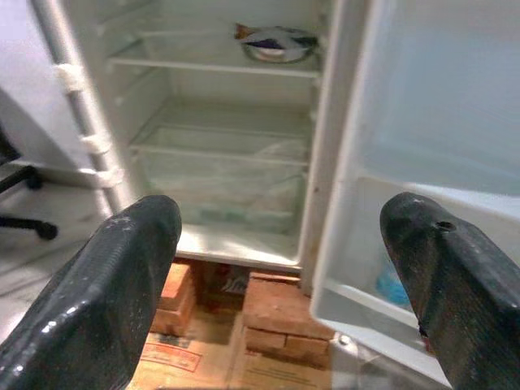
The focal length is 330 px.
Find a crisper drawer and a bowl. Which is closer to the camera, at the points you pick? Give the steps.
Crisper drawer: pixel (220, 174), depth: about 72.0 cm
Bowl: pixel (276, 55), depth: about 55.0 cm
Comparison: 55.0 < 72.0
Closer: bowl
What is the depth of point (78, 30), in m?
0.519
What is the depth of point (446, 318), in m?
0.072
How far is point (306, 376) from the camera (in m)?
0.788
